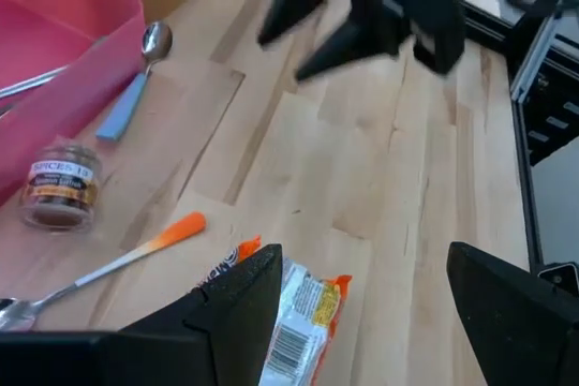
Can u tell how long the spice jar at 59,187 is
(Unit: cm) Approximately 6.4 centimeters.
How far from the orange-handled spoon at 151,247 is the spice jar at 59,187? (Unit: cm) 7.1 centimeters
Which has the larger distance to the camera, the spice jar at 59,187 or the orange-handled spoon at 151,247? The orange-handled spoon is further.
